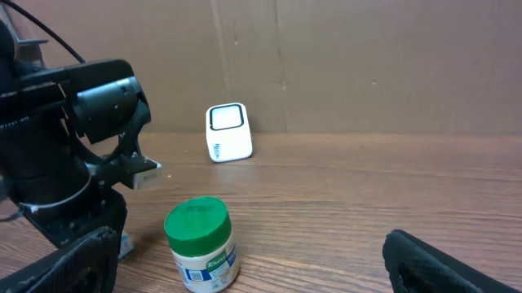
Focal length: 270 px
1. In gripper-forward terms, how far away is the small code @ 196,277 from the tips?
I'd say 0.109 meters.
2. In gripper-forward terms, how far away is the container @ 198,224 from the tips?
I'd say 0.133 meters.
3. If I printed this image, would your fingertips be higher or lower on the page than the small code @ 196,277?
In the image, the fingertips appear higher than the small code @ 196,277.
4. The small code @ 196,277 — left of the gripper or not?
yes
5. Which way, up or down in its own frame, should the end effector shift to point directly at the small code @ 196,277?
It's down in the gripper's frame.
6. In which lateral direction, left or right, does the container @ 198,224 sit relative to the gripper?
It's left for the container @ 198,224.
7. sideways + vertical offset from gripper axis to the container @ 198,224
Move 0.060 meters left and 0.109 meters down.
